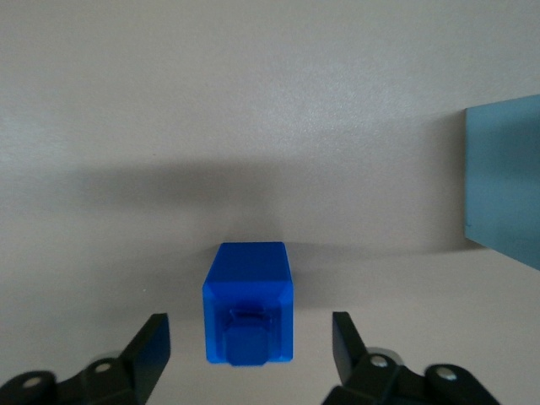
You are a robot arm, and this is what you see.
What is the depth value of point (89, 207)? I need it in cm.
The camera is 22.0 cm from point (89, 207).
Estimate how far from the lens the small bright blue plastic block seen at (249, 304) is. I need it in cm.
I'd say 16.2 cm.
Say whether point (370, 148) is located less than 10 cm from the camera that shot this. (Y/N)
N
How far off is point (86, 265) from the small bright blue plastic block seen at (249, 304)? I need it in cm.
I'd say 13.7 cm.
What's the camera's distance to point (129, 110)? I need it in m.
Depth: 0.210 m.
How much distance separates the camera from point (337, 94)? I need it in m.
Point (337, 94) sits about 0.212 m away.
